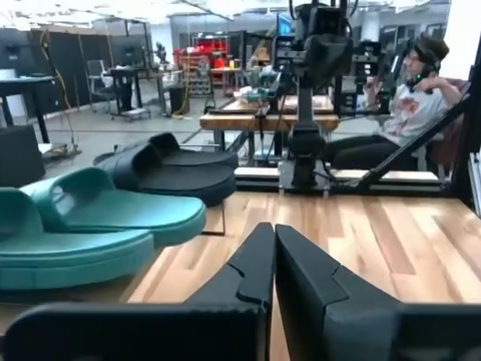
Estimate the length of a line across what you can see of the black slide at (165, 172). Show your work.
Actual size ≈ 18.4 cm
Endpoints: (103, 160), (235, 186)
Size in pixels = √((235 - 103)² + (186 - 160)²) = 135 px
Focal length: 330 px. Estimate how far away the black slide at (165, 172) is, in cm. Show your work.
Depth = focal length × actual size / size in pixels = 330 × 18.4 / 135 = 45.0 cm
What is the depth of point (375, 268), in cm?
53.7
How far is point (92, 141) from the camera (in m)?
4.516
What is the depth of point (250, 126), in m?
1.864
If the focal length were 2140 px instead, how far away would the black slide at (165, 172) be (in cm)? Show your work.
Depth = focal length × actual size / size in pixels = 2140 × 18.4 / 135 = 291.7 cm
